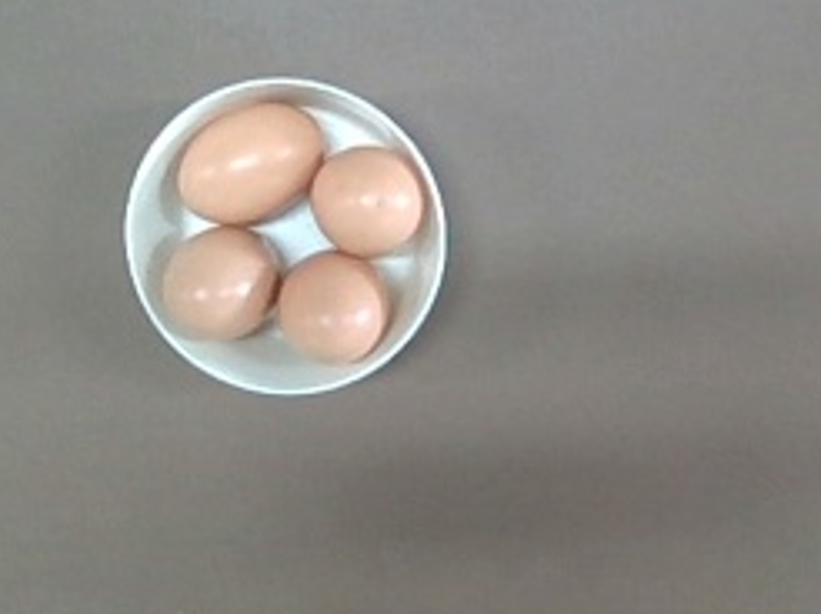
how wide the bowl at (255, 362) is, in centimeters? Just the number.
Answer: 12.1
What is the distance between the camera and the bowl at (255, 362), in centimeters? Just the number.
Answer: 49.8
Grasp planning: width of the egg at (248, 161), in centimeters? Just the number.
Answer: 5.8
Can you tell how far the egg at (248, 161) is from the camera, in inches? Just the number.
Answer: 19.0
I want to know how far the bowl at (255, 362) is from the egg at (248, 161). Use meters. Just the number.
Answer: 0.077
